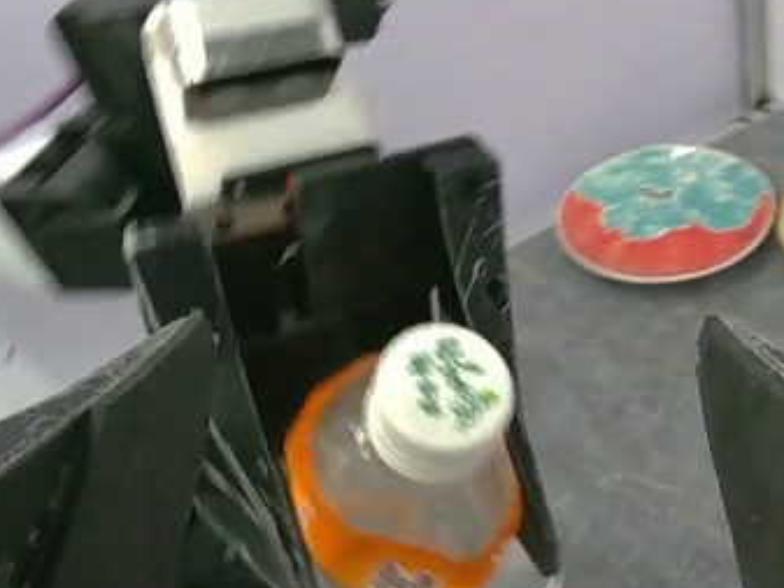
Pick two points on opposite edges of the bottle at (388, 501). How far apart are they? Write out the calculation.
Physical size ~ 5.6 cm
Edges: (301, 525), (513, 468)
Size in pixels = sqrt((513 - 301)**2 + (525 - 468)**2) = 220 px
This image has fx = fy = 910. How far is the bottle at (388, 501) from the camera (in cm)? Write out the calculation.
Distance from the camera = focal length * physical size / size in pixels = 910 * 5.6 / 220 = 23.2 cm
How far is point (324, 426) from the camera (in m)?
0.23
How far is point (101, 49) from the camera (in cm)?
30.4
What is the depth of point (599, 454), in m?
0.75
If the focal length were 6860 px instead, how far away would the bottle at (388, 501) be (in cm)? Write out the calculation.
Distance from the camera = focal length * physical size / size in pixels = 6860 * 5.6 / 220 = 174.6 cm
